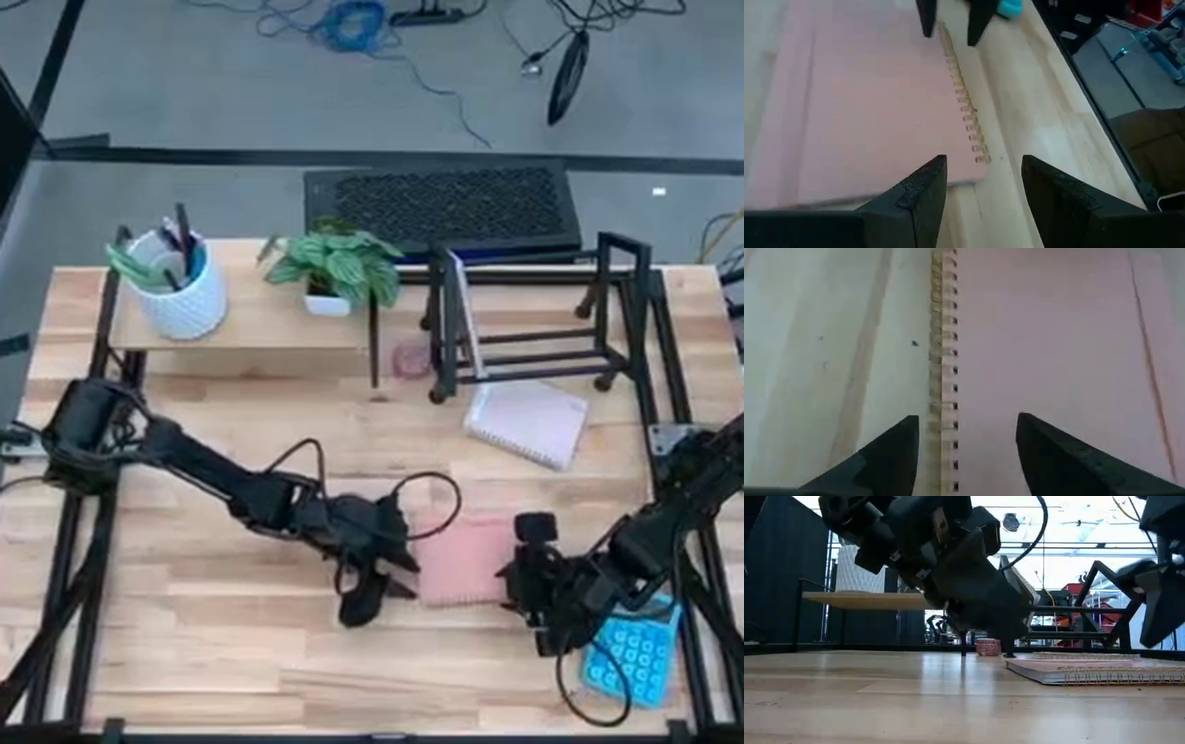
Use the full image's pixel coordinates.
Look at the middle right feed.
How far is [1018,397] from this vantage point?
15.0 centimetres

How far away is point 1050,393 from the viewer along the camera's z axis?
0.502ft

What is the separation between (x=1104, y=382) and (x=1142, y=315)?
1.97 inches

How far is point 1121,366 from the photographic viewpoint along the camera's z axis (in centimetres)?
16.4

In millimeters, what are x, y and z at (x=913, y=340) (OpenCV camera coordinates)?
(-27, -16, 151)

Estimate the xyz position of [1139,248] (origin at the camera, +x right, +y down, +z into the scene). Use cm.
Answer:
(10.9, -7.7, 19.2)

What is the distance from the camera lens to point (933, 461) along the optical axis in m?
0.13

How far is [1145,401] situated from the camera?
160 mm

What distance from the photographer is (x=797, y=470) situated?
0.404 feet

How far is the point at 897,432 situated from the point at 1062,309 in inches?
4.90

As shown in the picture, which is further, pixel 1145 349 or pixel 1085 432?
pixel 1145 349

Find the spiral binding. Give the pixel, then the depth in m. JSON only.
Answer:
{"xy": [940, 435], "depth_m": 0.138}

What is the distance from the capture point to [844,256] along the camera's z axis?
160mm

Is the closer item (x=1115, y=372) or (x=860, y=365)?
(x=860, y=365)

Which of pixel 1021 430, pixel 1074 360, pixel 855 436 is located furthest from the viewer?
pixel 1074 360

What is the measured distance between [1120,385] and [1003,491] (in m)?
0.08

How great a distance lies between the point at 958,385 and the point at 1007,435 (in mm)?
34

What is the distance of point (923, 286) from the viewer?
0.16m
